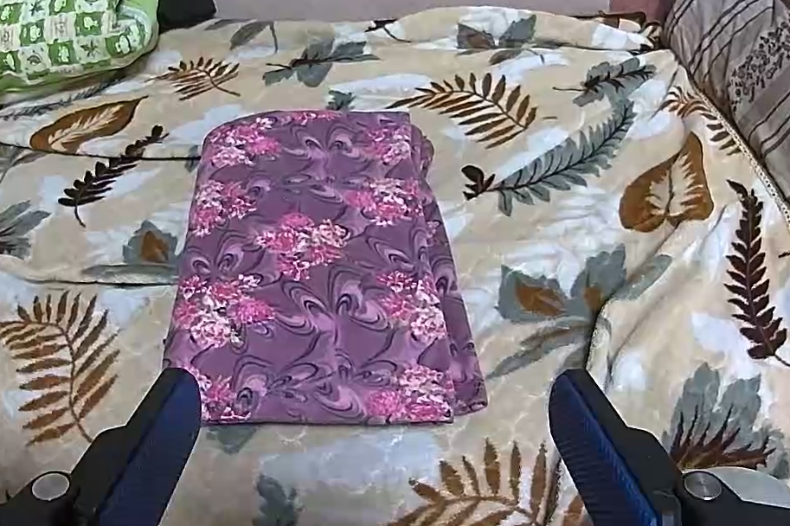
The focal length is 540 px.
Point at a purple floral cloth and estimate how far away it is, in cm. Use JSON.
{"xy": [317, 299], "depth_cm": 38.0}
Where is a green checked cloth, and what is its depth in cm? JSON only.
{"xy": [67, 18], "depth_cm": 63.5}
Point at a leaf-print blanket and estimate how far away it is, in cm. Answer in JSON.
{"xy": [614, 228], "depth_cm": 44.7}
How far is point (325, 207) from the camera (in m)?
0.426
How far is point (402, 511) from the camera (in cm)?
30.6
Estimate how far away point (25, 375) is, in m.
0.373
